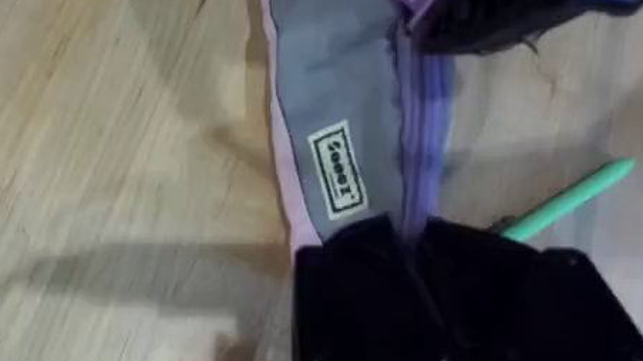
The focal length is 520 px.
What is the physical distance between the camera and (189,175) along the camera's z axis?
0.265 meters

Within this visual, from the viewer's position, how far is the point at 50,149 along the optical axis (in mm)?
254

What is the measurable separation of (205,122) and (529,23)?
0.182 metres

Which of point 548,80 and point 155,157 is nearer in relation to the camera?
point 155,157

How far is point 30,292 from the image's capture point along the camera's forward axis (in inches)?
9.31

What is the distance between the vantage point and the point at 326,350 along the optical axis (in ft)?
0.421

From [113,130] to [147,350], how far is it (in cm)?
11.2

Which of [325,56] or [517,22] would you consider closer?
[517,22]

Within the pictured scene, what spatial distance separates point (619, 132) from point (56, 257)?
32.2cm

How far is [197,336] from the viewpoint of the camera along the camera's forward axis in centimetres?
24.7

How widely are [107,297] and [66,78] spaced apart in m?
0.116

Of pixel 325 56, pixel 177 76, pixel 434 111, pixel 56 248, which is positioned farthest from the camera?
pixel 177 76

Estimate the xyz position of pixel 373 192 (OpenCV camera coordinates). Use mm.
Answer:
(21, 5, 211)

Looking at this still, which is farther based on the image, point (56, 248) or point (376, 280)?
point (56, 248)

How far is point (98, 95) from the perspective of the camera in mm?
265

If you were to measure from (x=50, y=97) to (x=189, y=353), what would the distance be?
0.489 ft

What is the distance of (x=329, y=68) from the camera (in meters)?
0.220

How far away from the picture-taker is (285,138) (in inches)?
9.55

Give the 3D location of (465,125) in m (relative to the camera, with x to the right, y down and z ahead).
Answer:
(0.082, -0.031, 0.303)

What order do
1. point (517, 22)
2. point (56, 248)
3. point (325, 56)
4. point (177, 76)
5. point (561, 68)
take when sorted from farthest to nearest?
point (561, 68) → point (177, 76) → point (56, 248) → point (325, 56) → point (517, 22)

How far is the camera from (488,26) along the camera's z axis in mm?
143

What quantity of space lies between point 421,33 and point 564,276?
0.087 meters

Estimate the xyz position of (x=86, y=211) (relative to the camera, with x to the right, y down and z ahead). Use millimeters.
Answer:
(-117, 15, 250)
